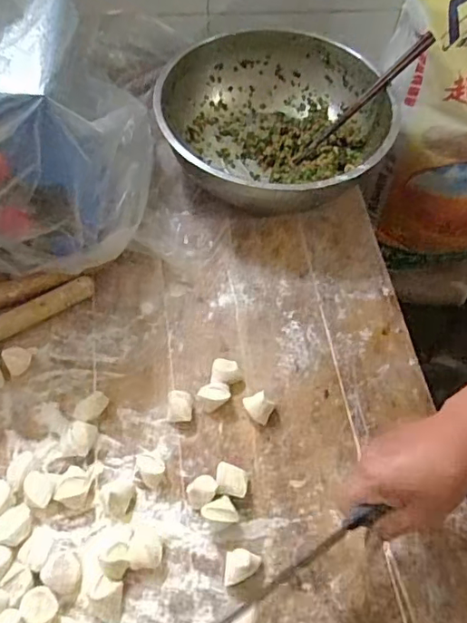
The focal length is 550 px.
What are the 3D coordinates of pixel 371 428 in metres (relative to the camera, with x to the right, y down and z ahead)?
(0.142, 0.118, 0.579)

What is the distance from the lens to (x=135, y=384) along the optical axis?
58.9 cm

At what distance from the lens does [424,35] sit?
66.1cm

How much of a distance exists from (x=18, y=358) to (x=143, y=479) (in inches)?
7.21

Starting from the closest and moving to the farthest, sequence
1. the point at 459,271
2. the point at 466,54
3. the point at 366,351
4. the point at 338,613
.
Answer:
the point at 338,613 < the point at 366,351 < the point at 466,54 < the point at 459,271

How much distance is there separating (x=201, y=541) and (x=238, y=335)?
0.21 metres

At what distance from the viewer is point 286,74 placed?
0.79 m

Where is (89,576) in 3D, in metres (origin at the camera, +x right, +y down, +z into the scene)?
(-0.123, 0.223, 0.494)

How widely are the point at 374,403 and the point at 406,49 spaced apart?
469 millimetres

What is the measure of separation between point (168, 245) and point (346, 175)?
0.23 metres

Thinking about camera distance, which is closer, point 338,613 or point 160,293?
point 338,613

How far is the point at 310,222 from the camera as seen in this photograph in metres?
0.70

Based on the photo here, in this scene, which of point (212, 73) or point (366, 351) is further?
point (212, 73)

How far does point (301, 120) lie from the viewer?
30.54 inches

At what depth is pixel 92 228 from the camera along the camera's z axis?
59.3 centimetres

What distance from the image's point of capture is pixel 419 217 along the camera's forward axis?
95.1 cm

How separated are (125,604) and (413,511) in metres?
0.25

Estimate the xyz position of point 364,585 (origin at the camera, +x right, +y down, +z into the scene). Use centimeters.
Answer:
(11.5, 23.7, 50.6)

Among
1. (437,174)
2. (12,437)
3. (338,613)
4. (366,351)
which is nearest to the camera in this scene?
(338,613)

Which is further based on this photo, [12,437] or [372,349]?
[372,349]

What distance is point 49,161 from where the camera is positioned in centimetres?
49.8

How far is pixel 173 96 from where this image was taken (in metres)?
0.74

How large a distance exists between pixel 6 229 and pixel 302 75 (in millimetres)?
485
